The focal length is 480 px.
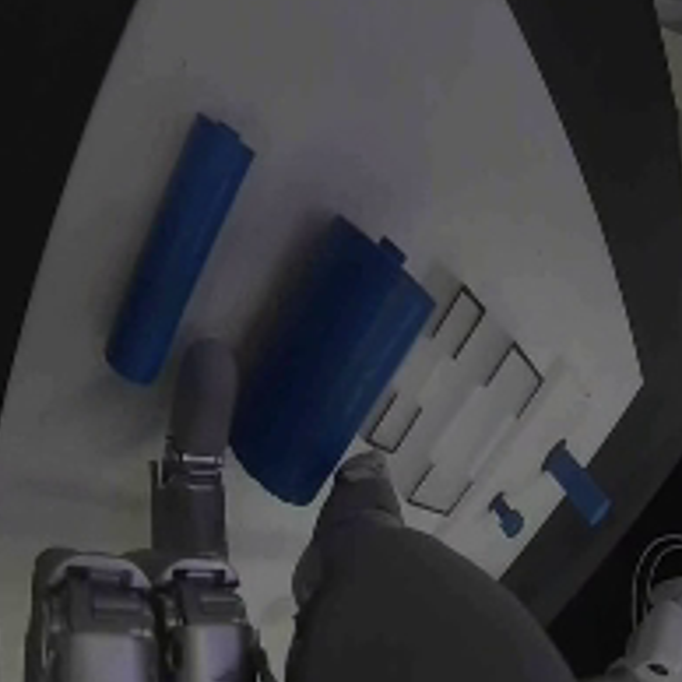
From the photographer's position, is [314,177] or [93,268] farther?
[314,177]

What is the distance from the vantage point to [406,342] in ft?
0.399

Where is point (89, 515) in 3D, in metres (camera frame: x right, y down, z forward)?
(-0.076, 0.040, 0.125)

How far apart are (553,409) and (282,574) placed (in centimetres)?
17.1

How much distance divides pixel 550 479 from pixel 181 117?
299mm

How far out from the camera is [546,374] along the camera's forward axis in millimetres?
245

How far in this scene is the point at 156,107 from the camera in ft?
0.318

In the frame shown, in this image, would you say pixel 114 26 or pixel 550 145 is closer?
pixel 114 26

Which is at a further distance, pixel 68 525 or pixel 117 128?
pixel 68 525

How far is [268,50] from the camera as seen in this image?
0.106 m

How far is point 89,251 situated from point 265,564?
0.397 ft

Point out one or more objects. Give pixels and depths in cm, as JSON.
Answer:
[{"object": "thick blue cylinder", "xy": [318, 346], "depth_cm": 11.8}]

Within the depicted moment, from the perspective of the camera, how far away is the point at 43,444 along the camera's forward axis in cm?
10.8

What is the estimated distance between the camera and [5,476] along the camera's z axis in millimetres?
104

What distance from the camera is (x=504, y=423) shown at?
20.3 cm

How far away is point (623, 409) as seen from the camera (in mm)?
355

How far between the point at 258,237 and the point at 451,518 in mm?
182

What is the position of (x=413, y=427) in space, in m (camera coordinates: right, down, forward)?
(0.027, 0.025, 0.177)
